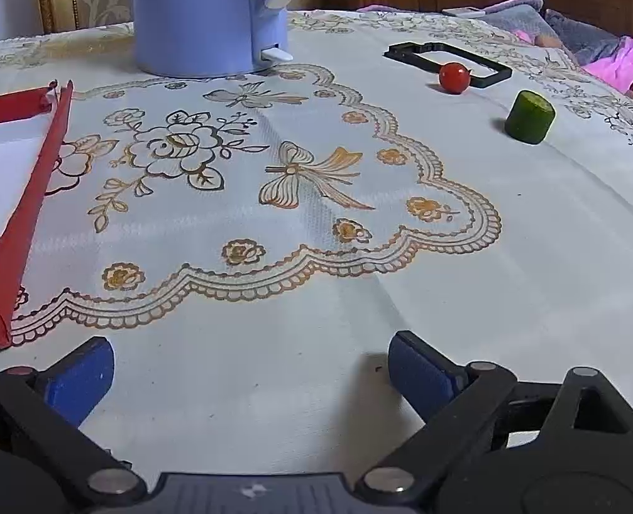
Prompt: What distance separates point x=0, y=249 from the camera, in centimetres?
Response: 14.3 cm.

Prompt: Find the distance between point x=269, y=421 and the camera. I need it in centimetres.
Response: Roughly 13.8 cm.

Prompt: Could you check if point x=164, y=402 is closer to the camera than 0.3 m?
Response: Yes.

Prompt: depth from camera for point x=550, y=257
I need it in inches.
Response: Close to 8.3 in.

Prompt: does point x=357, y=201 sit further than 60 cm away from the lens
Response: No.

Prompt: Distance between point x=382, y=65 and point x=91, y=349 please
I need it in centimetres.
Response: Close to 38.9 cm.

